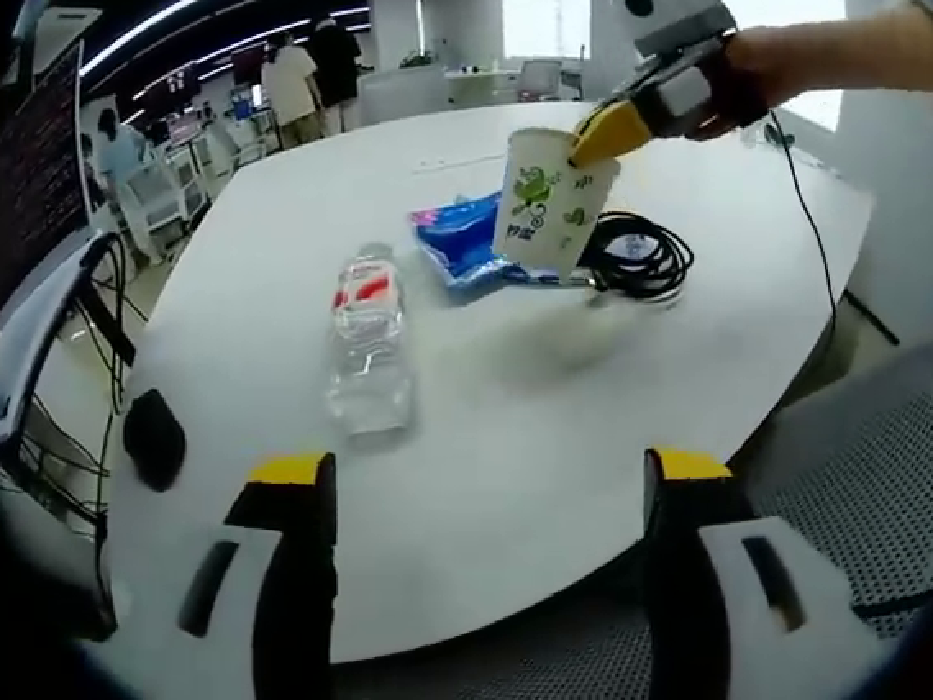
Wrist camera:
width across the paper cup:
2.3 inches
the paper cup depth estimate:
7.4 inches
